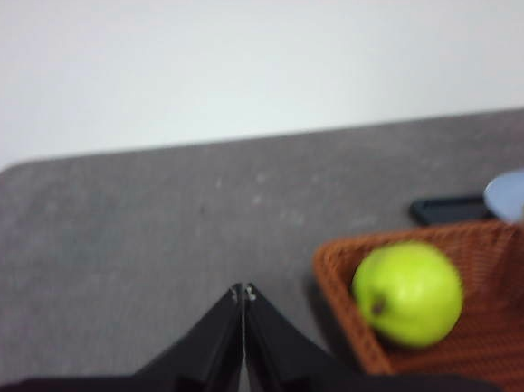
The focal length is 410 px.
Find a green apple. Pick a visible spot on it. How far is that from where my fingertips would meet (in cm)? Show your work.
Where the fingertips would meet: at (242, 297), depth ≈ 13.3 cm
Green apple: at (408, 294), depth ≈ 26.6 cm
Ahead = object depth - fingertip depth = 26.6 - 13.3 = 13.3 cm
Right of the fingertips ≈ 10.7 cm
Down from the fingertips ≈ 2.5 cm
Total distance = √(ahead² + right² + down²) = √(13.3² + 10.7² + 2.5²) = 17.3 cm
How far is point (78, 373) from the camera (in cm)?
32.0
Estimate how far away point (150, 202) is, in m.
0.574
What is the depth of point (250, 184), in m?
0.602
